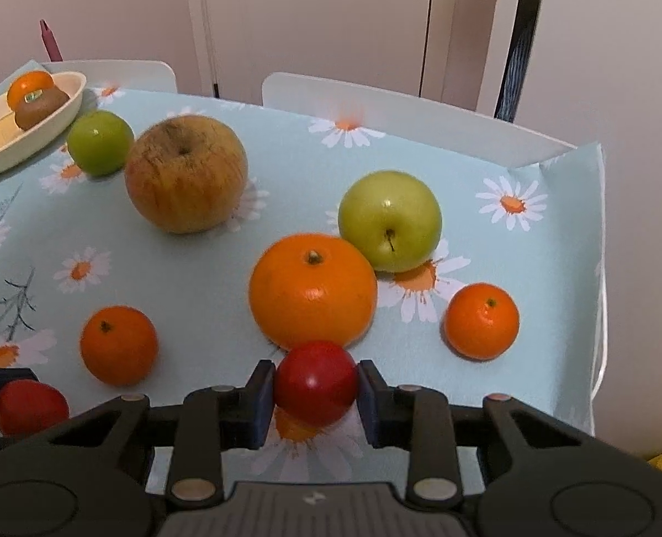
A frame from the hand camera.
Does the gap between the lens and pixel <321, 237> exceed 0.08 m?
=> Yes.
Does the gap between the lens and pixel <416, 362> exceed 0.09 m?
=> Yes.
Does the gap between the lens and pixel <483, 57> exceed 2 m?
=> No.
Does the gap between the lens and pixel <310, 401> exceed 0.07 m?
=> Yes.
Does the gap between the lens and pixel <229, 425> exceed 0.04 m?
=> Yes.
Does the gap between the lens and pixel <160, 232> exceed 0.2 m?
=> Yes.
